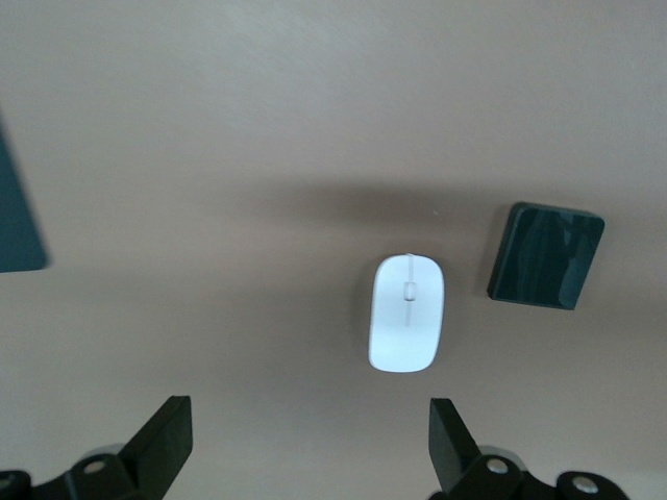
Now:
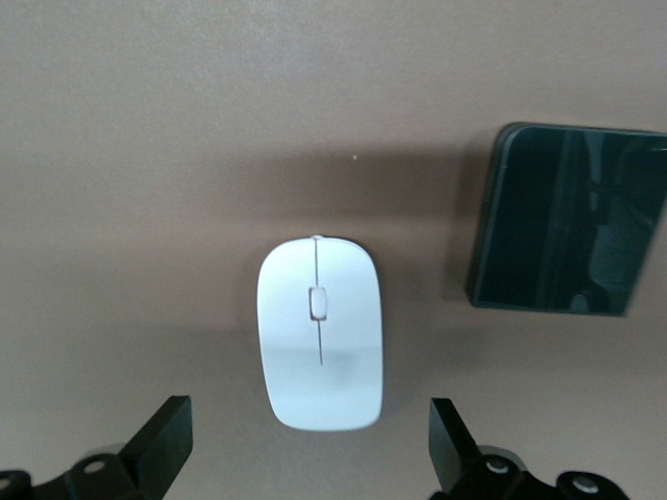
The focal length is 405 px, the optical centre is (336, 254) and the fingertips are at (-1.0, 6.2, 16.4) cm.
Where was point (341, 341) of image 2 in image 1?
[419, 314]
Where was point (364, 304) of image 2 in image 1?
[434, 294]
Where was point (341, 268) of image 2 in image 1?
[424, 273]
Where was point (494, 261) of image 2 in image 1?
[506, 274]
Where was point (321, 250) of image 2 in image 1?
[414, 262]
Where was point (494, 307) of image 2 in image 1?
[504, 301]
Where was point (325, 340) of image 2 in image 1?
[410, 312]
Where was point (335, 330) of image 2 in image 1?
[416, 307]
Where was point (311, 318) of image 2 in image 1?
[404, 299]
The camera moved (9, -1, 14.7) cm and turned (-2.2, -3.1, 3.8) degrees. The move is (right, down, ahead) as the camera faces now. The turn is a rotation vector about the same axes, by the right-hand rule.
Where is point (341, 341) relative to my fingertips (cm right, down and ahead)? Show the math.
Match in image 1: (419, 314)
Lens distortion: small
Corrected for the turn = (419, 314) rotated by (2.2, 3.1, -3.8) degrees = (445, 292)
Shift in x = 445 - 341 = 104 px
Pixels from centre = 445 - 336 = 109 px
Depth = (focal length × move right - pixels from centre × move ahead) / shift = (405 × 9 - 109 × 14.7) / 104 = (3645 - 1602.3) / 104 = 2042.7 / 104 = 19.6 cm
Right of the camera = (x - centre x) × depth / focal length = (341 - 336) × 19.6 / 405 = 0.2 cm
Down from the camera = (y - centre y) × depth / focal length = (341 - 254) × 19.6 / 405 = 4.2 cm
From the fingertips = (right, down, depth) - fingertips = (0.2, 4.2, 19.6) - (-1.0, 6.2, 16.4) = (1.2, -2.0, 3.2) cm
Between the fingers? no
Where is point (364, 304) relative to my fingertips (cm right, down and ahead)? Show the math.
Match in image 1: (434, 294)
Lens distortion: small
Corrected for the turn = (434, 294) rotated by (2.2, 3.1, -3.8) degrees = (459, 271)
Shift in x = 459 - 364 = 95 px
Pixels from centre = 459 - 336 = 123 px
Depth = (focal length × move right - pixels from centre × move ahead) / shift = (405 × 9 - 123 × 14.7) / 95 = (3645 - 1808.1) / 95 = 1836.9 / 95 = 19.3 cm
Right of the camera = (x - centre x) × depth / focal length = (364 - 336) × 19.3 / 405 = 1.3 cm
Down from the camera = (y - centre y) × depth / focal length = (304 - 254) × 19.3 / 405 = 2.4 cm
From the fingertips = (right, down, depth) - fingertips = (1.3, 2.4, 19.3) - (-1.0, 6.2, 16.4) = (2.3, -3.8, 2.9) cm
Between the fingers? no
